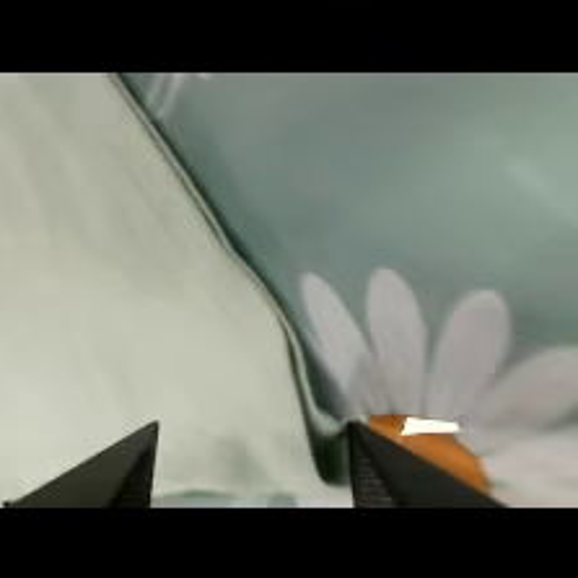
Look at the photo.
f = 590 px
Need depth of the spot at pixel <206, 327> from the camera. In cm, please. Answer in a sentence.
From the lens, the spot at pixel <206, 327> is about 18.3 centimeters away.

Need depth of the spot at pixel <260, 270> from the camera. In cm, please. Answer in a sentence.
From the lens, the spot at pixel <260, 270> is about 15.8 centimeters away.

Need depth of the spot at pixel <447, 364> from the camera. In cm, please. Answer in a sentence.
From the lens, the spot at pixel <447, 364> is about 14.0 centimeters away.

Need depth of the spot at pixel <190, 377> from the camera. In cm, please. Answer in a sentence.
From the lens, the spot at pixel <190, 377> is about 20.2 centimeters away.

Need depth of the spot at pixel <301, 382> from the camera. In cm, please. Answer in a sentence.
From the lens, the spot at pixel <301, 382> is about 16.9 centimeters away.

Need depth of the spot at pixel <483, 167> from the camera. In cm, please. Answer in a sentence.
From the lens, the spot at pixel <483, 167> is about 11.5 centimeters away.

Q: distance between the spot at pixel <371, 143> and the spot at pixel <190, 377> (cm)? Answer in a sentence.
The vector from the spot at pixel <371, 143> to the spot at pixel <190, 377> has a length of 11.1 centimeters.

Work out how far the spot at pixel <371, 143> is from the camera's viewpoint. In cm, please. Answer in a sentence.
From the viewpoint of this photo, the spot at pixel <371, 143> is 12.4 centimeters away.

